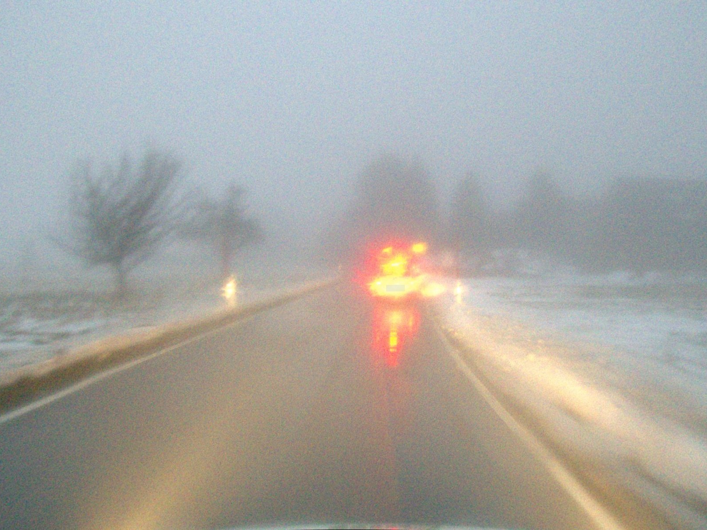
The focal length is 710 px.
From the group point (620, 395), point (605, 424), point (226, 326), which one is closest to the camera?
point (605, 424)

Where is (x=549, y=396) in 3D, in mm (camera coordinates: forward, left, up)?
(8802, -2403, -1538)

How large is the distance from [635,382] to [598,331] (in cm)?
782

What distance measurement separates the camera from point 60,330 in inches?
700

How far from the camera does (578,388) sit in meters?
8.63

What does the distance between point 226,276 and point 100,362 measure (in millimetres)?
10514

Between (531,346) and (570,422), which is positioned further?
(531,346)

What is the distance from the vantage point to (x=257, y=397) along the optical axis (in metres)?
8.01

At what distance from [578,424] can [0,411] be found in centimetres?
582

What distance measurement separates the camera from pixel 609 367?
1002cm

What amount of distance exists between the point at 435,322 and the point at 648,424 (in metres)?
11.4

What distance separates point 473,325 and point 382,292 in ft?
34.7

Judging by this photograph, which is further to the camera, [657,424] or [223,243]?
[223,243]

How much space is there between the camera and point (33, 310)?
24.4 metres

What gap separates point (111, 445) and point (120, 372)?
3.82 m

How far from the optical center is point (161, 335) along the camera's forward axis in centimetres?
1365

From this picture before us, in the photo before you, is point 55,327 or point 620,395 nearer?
point 620,395

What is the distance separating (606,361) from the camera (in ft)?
34.2

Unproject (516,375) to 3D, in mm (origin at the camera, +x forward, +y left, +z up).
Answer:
(10375, -2359, -1527)

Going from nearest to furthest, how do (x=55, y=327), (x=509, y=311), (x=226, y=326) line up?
(x=226, y=326) → (x=55, y=327) → (x=509, y=311)

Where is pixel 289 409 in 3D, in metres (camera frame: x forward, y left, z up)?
(7.37, 0.67, -1.42)

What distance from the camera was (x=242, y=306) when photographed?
21783mm

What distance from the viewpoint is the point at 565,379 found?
9.24 meters
